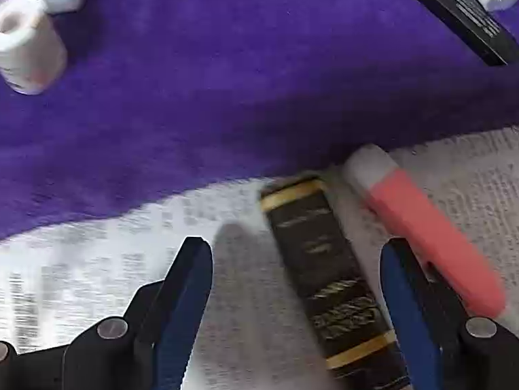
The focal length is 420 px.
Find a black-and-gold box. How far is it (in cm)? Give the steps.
Pixel: (333, 282)
Endpoints: (299, 304), (363, 275)
Apparent size = √((363 − 299)² + (304 − 275)²) = 70 px
Actual size ≈ 2.2 cm
Distance = focal length × actual size ÷ apparent size = 420 × 2.2 ÷ 70 = 13.2 cm
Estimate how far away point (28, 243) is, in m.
0.124
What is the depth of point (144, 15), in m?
0.169
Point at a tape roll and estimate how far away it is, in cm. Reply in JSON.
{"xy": [21, 40], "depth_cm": 12.3}
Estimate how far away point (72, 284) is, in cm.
12.1
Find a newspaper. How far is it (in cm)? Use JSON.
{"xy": [99, 282], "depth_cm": 12.3}
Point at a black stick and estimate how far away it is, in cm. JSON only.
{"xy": [462, 20], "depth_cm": 17.8}
